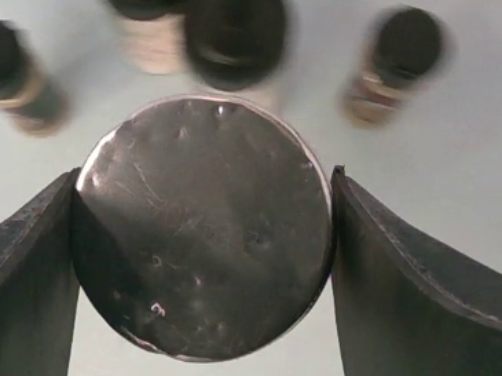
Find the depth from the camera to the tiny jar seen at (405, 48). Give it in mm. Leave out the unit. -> 307
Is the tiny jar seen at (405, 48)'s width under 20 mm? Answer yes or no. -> No
